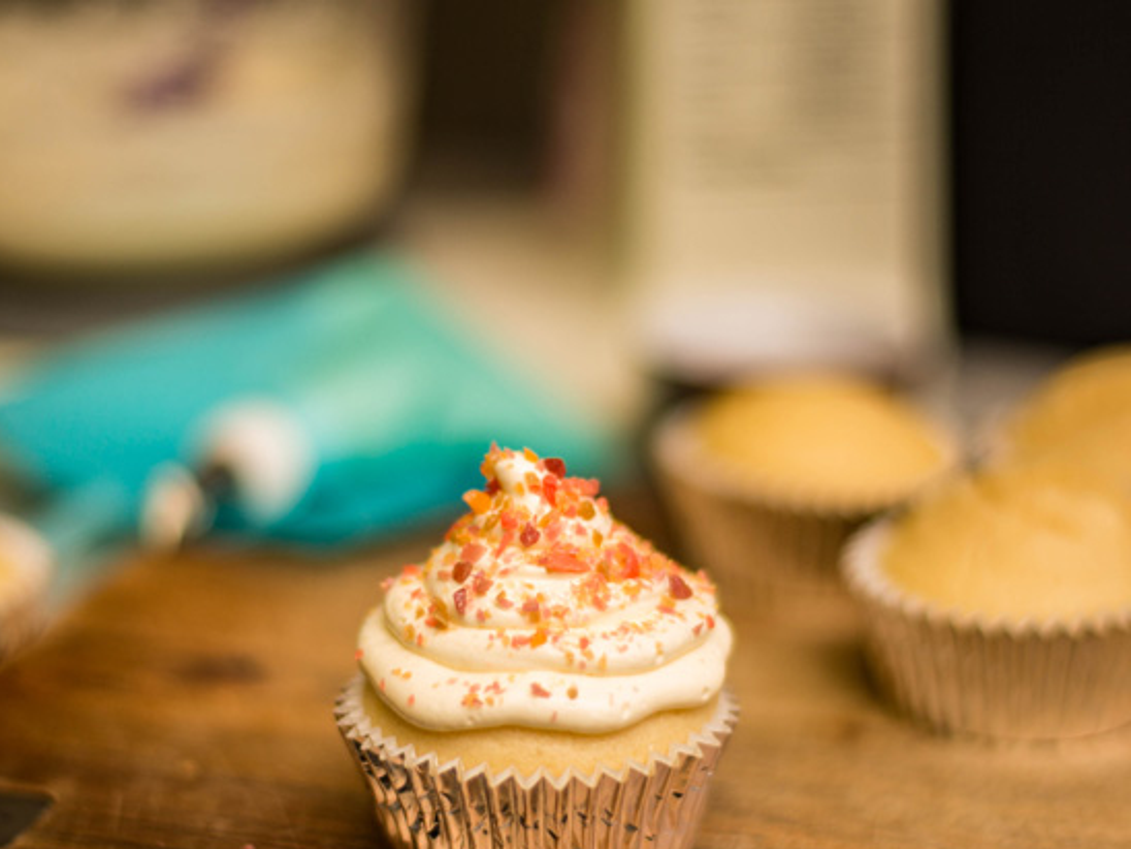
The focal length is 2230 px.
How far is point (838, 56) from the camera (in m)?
0.630
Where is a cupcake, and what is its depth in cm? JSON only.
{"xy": [539, 699], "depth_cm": 37.2}
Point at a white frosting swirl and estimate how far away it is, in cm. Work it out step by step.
Location: (541, 614)
Endpoints: (372, 614), (727, 626)
Span in pixels = √((727 - 372)² + (626 - 614)²) = 355 px
True span ≈ 6.1 cm
Distance from the camera = focal length × true span / span in pixels = 2230 × 6.1 / 355 = 38.3 cm
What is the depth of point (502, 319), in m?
0.688
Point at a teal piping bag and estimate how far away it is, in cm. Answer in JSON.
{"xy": [281, 416], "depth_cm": 56.7}
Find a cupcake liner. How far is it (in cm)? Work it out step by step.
Location: (535, 819)
Endpoints: (378, 810), (696, 827)
Span in pixels = √((696 - 378)² + (827 - 810)²) = 318 px
True span ≈ 5.4 cm
Distance from the camera = focal length × true span / span in pixels = 2230 × 5.4 / 318 = 37.9 cm
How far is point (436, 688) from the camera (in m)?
0.377
